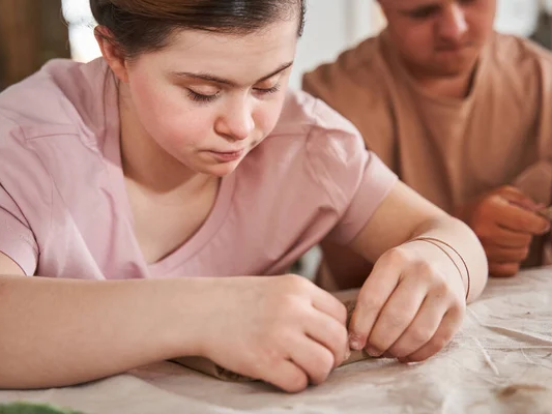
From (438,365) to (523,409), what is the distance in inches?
4.9

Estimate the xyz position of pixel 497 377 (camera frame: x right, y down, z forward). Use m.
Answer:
(0.21, 0.16, 0.67)

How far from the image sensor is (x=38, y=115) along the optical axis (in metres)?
0.86

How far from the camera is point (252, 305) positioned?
67 cm

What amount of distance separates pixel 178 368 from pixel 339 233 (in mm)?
387

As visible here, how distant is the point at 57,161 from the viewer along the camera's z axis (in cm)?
85

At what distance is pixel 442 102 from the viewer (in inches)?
54.1

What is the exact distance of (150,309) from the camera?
2.22 ft

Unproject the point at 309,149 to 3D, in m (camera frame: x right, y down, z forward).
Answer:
(0.05, -0.08, 1.00)

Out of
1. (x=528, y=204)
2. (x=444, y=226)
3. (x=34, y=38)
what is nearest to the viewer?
(x=444, y=226)

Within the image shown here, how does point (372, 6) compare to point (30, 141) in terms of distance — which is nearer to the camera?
point (30, 141)

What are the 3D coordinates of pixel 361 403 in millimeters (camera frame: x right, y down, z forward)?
(76, 173, 632)

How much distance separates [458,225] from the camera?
3.11 feet

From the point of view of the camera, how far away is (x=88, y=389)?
69 centimetres

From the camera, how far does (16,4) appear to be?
341 centimetres

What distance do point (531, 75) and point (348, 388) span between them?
951mm

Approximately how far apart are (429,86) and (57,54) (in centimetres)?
256

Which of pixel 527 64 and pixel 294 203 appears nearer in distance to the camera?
pixel 294 203

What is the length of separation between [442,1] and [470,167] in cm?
33

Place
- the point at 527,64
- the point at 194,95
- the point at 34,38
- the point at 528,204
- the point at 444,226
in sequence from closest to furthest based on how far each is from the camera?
the point at 194,95, the point at 444,226, the point at 528,204, the point at 527,64, the point at 34,38

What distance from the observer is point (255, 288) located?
684mm

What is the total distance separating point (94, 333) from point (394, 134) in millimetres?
884

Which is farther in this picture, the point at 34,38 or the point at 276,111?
the point at 34,38
